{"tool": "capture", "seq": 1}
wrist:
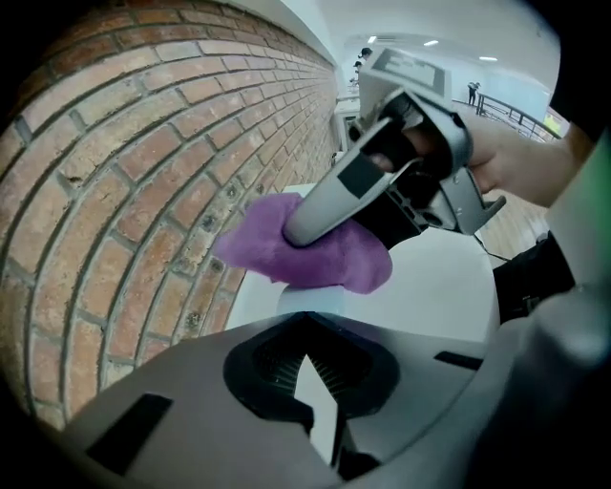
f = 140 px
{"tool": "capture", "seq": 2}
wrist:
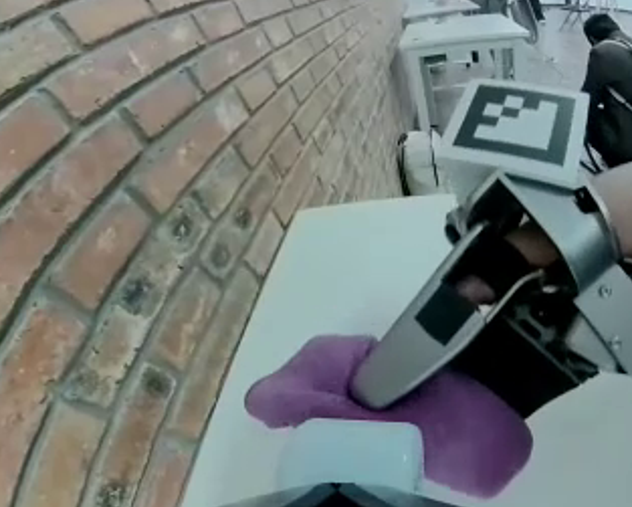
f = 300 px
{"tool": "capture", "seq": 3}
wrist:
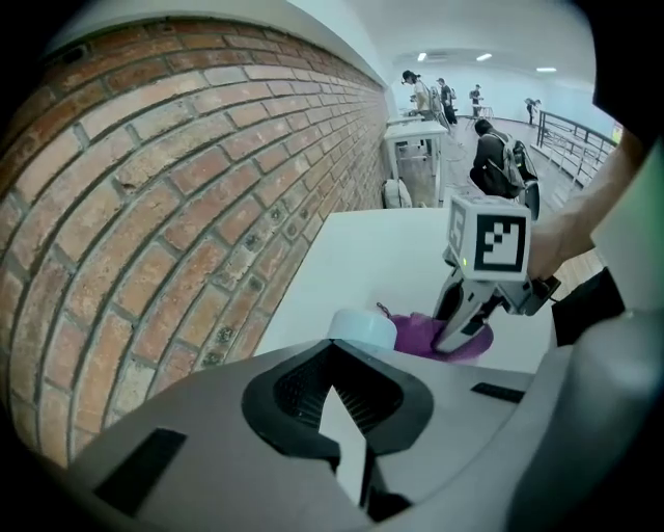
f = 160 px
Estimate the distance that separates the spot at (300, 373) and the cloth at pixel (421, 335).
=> It comes to 18.6 centimetres.
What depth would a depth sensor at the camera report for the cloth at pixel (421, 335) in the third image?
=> Estimated at 18.5 centimetres.
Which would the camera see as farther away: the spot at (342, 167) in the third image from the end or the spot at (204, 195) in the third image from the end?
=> The spot at (204, 195) in the third image from the end, by depth.
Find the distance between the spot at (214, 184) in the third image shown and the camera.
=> 22.7 centimetres or so.
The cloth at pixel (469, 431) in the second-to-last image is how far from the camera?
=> The depth is 11.8 centimetres.
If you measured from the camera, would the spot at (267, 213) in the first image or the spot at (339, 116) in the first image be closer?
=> I'd say the spot at (267, 213) in the first image.
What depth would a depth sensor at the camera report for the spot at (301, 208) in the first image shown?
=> Its depth is about 9.3 centimetres.
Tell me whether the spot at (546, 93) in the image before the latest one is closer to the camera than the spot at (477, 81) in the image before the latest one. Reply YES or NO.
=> YES.
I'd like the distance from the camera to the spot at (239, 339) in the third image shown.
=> I'd estimate 28.9 centimetres.
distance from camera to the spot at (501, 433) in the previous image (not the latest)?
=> Somewhere near 11.7 centimetres.
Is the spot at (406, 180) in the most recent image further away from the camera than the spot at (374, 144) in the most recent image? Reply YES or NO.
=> YES.
